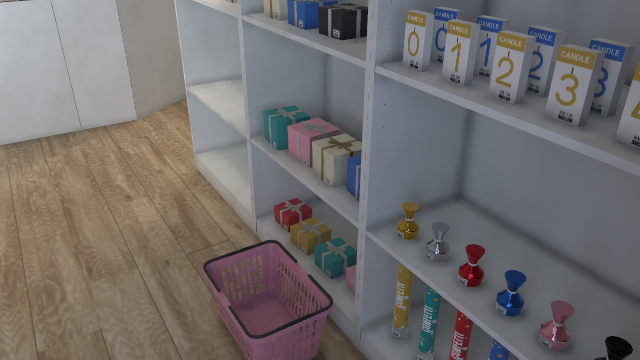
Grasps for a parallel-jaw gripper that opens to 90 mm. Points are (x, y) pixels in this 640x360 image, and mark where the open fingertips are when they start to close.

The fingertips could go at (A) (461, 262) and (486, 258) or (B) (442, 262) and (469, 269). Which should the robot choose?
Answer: A

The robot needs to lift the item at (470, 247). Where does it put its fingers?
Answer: [[459, 258], [486, 263]]

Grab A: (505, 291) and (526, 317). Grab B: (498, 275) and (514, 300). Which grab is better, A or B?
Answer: B

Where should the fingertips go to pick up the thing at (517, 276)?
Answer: [[498, 284], [528, 292]]

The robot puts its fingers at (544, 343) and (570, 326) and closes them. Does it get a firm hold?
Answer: No

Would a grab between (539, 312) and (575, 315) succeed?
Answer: Yes

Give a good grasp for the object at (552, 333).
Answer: [[542, 314], [576, 326]]

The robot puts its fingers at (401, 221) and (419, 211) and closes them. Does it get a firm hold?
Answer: Yes

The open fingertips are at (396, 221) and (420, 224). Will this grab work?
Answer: No

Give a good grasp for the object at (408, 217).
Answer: [[397, 215], [421, 218]]

